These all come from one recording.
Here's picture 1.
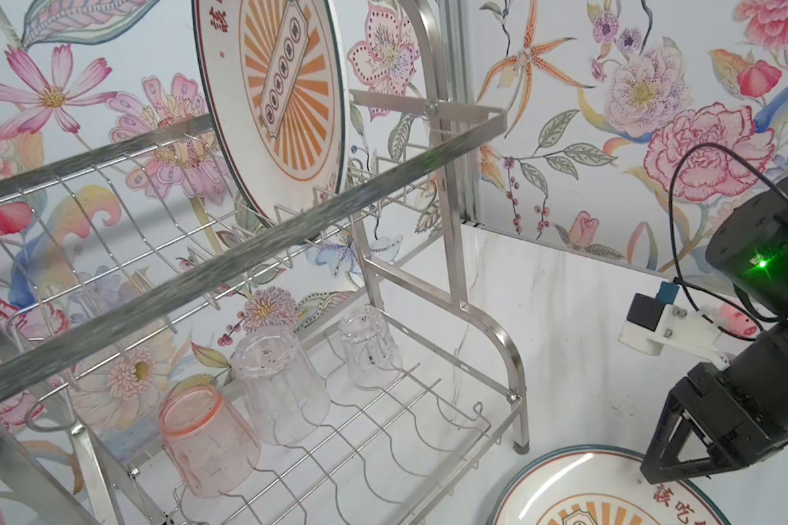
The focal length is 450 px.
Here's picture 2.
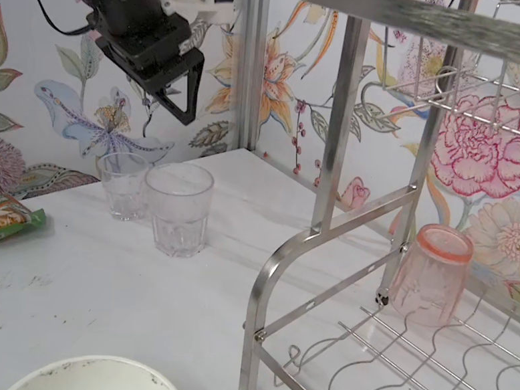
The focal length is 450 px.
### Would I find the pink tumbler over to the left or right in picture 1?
left

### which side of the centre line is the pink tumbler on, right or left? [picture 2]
right

